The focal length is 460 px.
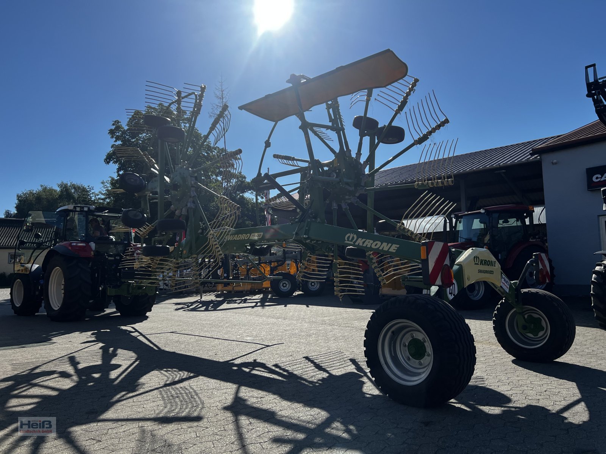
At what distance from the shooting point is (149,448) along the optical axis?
299 centimetres

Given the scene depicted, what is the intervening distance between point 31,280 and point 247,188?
21.8 ft

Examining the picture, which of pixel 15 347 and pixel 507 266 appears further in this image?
pixel 507 266

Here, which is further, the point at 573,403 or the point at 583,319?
the point at 583,319

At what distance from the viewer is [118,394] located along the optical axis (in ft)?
13.8

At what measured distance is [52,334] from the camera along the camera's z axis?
777 cm

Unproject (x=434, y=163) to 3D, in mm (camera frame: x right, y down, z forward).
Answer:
(1668, -802, 5832)

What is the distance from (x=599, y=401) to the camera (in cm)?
380

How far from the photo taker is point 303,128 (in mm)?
6324

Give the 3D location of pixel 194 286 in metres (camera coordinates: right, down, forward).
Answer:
(-1.66, 0.92, 7.04)

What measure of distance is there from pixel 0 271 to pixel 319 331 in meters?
43.1

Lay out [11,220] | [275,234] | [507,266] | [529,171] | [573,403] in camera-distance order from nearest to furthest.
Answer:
[573,403], [275,234], [507,266], [529,171], [11,220]

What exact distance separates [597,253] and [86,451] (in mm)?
7441

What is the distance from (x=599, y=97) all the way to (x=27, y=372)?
12031 millimetres

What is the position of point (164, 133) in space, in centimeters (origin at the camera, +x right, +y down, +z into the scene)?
(-213, -144, 710)

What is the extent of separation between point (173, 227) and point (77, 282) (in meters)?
3.14

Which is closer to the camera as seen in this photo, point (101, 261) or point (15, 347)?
point (15, 347)

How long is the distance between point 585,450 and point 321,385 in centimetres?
226

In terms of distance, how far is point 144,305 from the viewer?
1055 centimetres

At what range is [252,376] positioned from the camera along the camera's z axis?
191 inches

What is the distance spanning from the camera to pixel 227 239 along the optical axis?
696 centimetres

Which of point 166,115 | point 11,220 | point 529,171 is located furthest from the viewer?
point 11,220

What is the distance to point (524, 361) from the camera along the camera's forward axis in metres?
5.20
